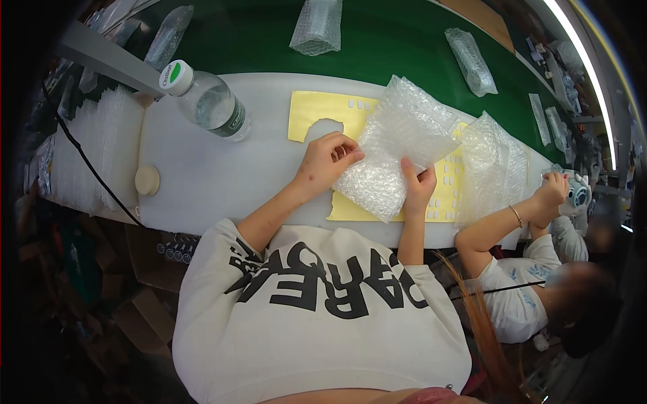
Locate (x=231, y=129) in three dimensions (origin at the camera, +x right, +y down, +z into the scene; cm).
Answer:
(-14.3, -10.6, 25.5)

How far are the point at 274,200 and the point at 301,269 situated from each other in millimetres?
125

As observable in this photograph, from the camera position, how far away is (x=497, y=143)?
408mm

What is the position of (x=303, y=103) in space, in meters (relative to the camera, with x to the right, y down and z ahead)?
(-0.053, -0.184, 0.342)

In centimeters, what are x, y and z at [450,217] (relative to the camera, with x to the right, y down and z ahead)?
(26.6, 3.0, 41.4)

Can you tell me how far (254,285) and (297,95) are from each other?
0.320 m

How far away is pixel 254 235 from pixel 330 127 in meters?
0.229

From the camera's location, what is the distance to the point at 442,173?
0.400m

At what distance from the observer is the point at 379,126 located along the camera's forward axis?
0.301 m

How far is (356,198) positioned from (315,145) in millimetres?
103

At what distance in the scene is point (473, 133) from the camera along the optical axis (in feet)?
1.093

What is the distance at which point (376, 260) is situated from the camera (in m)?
0.292

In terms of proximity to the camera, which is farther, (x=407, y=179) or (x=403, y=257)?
(x=403, y=257)

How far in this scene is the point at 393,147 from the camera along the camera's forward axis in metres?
0.316

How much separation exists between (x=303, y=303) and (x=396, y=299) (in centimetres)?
11.4

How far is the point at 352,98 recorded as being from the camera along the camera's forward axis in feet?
1.150

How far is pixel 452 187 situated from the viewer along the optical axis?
0.406 meters

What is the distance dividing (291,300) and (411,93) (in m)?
0.316

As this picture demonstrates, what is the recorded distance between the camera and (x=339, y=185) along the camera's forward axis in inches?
13.09
